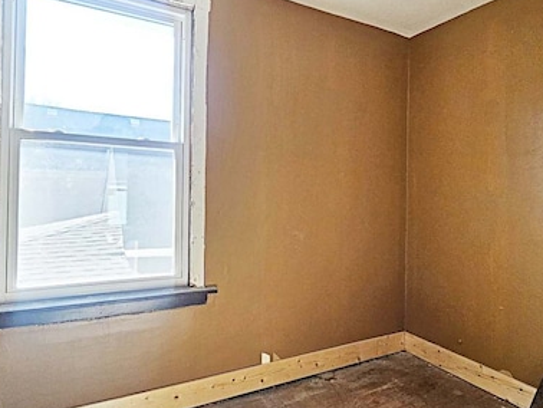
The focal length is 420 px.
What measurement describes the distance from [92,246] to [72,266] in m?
0.14

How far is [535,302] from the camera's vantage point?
2511 millimetres

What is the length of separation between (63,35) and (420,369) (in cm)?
314

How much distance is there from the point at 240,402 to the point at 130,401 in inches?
25.7

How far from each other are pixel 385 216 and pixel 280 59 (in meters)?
1.46

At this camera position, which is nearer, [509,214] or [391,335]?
[509,214]

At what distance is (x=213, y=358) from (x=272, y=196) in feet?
3.55

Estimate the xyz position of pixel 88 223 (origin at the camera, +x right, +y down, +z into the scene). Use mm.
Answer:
(-980, 100, 2267)

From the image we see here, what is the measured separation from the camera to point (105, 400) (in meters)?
2.29

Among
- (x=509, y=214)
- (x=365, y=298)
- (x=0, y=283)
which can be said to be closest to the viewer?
(x=0, y=283)

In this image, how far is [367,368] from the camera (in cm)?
310

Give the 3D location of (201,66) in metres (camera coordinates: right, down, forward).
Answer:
(-0.42, -0.83, 2.51)

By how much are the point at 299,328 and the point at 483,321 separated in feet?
4.04

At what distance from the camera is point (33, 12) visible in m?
2.13

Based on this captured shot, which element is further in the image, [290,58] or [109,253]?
[290,58]

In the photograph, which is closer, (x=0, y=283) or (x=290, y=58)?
(x=0, y=283)

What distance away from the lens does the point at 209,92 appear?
254 centimetres

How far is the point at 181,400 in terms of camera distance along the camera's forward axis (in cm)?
249

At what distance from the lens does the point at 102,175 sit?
2313mm

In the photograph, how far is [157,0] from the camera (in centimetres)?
239

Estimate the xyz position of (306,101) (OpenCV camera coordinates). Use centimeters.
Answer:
(25, -72, 292)

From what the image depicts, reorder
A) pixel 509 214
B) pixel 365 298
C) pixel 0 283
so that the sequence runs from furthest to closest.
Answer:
pixel 365 298 → pixel 509 214 → pixel 0 283

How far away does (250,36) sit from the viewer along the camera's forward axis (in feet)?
8.80
